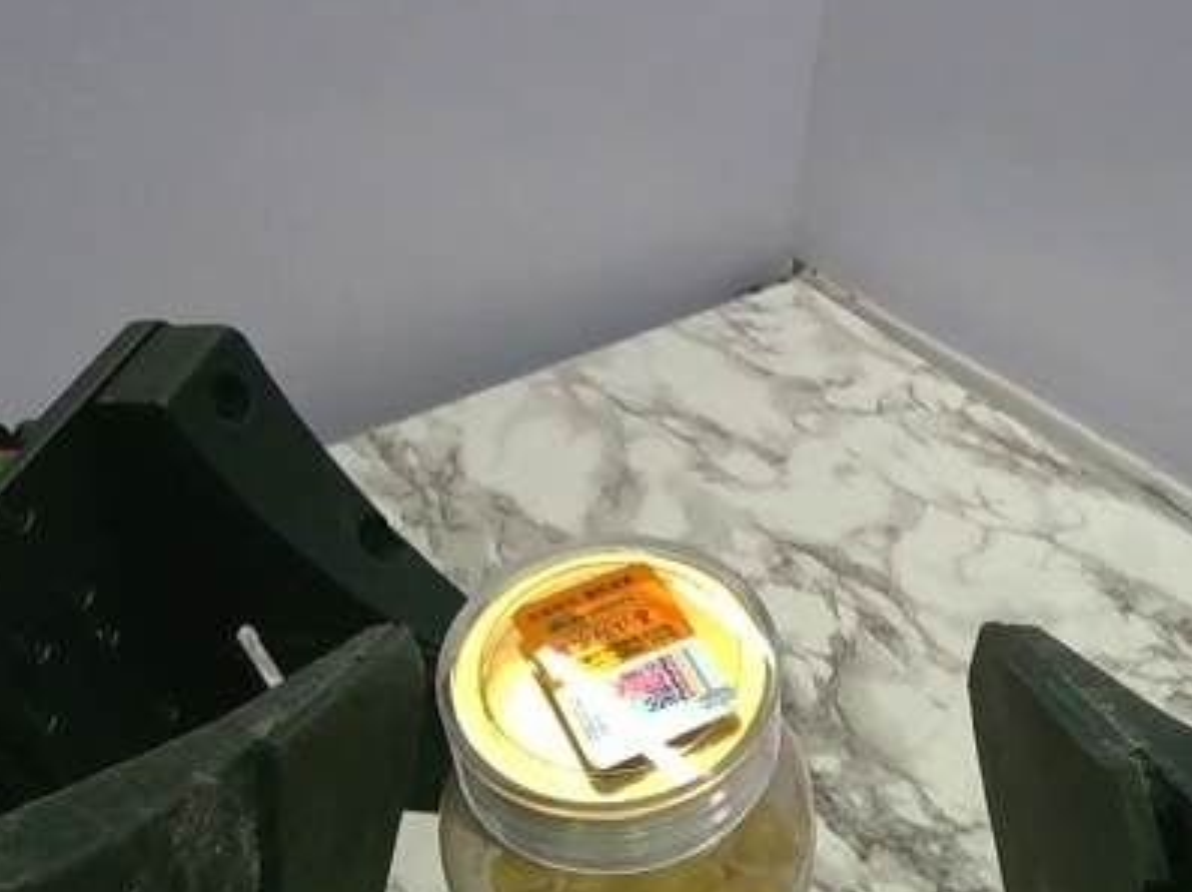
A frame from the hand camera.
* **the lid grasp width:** 0.038m
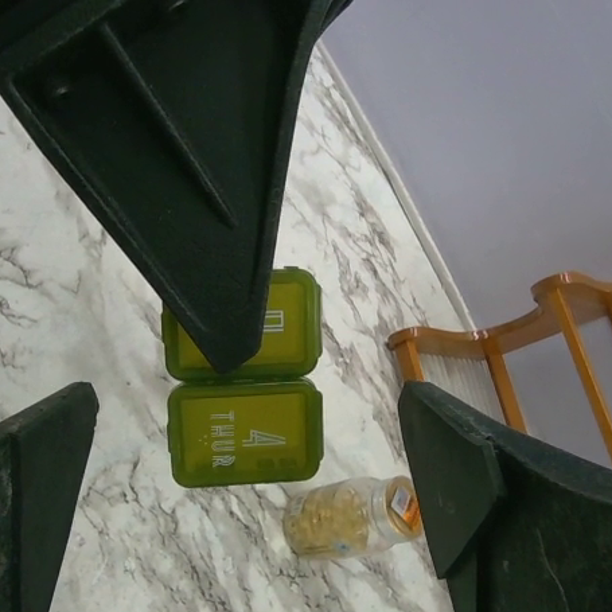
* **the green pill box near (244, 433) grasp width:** 0.027m
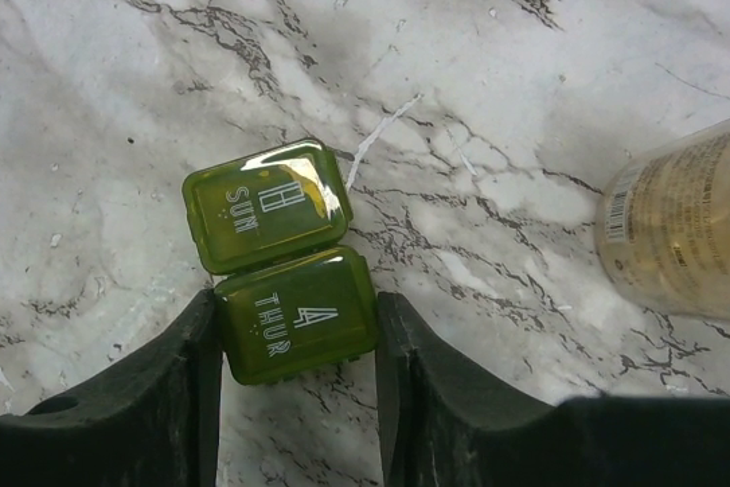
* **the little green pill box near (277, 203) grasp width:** 0.028m
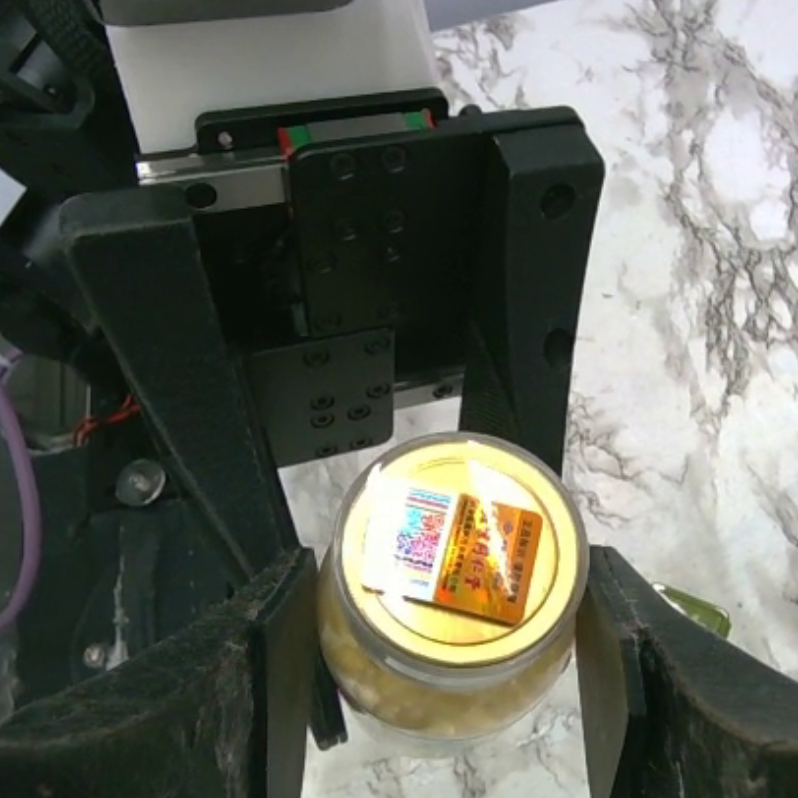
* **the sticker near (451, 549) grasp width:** 0.017m
